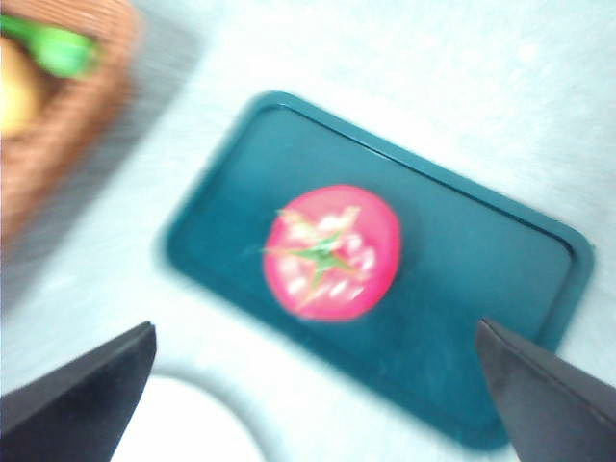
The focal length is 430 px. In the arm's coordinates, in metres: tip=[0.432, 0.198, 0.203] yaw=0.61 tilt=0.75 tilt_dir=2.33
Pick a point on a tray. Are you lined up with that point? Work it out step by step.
Tray: pixel (482, 290)
Going straight down, the gripper lands at: (349, 368)
Error right in the image ~ 0.087 m
Error up in the image ~ 0.050 m
Image right, in the arm's axes = (cos(yaw), sin(yaw)) = (cos(0.61), sin(0.61)) = (0.820, 0.573)
Image up, in the arm's axes = (-sin(yaw), cos(yaw)) = (-0.573, 0.820)
Move = error right * image right + error up * image up = 0.087 * (0.820, 0.573) + 0.050 * (-0.573, 0.820) = (0.043, 0.091) m
Target = tip + move = (0.432, 0.198) + (0.043, 0.091) = (0.475, 0.289) m
Distance to move = sqrt(0.043**2 + 0.091**2) = 0.101 m
Lined up (within 0.02 m)? 0.101 >= 0.02, so no
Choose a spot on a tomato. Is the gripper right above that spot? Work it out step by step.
Tomato: pixel (331, 253)
Going straight down, the gripper lands at: (349, 368)
Error right in the image ~ -0.005 m
Error up in the image ~ 0.055 m
Image right, in the arm's axes = (cos(yaw), sin(yaw)) = (cos(0.61), sin(0.61)) = (0.820, 0.573)
Image up, in the arm's axes = (-sin(yaw), cos(yaw)) = (-0.573, 0.820)
Move = error right * image right + error up * image up = -0.005 * (0.820, 0.573) + 0.055 * (-0.573, 0.820) = (-0.036, 0.042) m
Target = tip + move = (0.432, 0.198) + (-0.036, 0.042) = (0.396, 0.240) m
Distance to move = sqrt((-0.036)**2 + 0.042**2) = 0.055 m
Lined up (within 0.02 m)? 0.055 >= 0.02, so no
